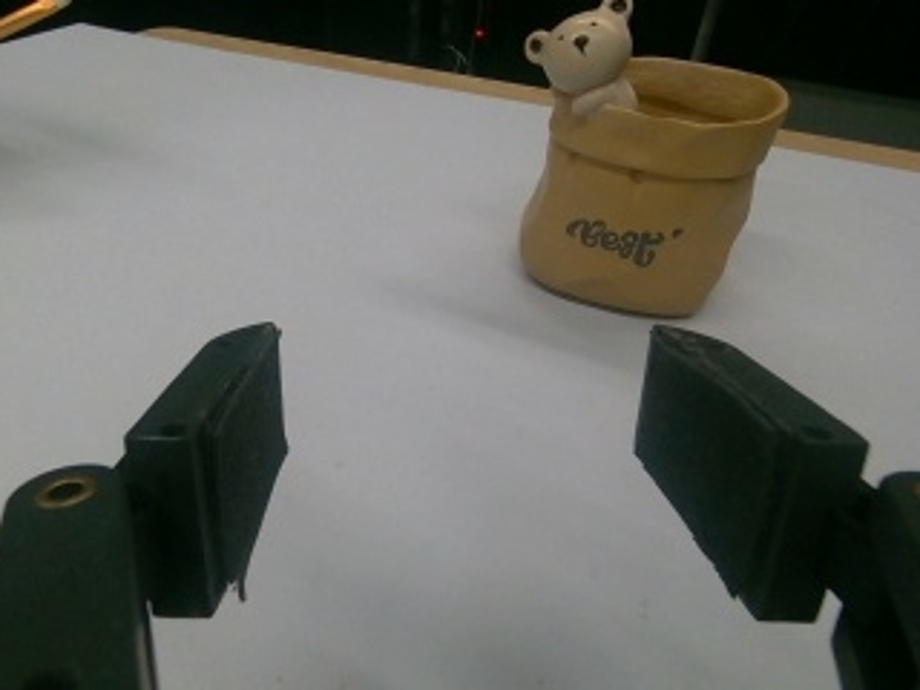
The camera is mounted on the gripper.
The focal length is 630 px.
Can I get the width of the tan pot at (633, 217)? Approximately 2.9 inches
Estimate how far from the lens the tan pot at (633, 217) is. Approximately 8.5 inches
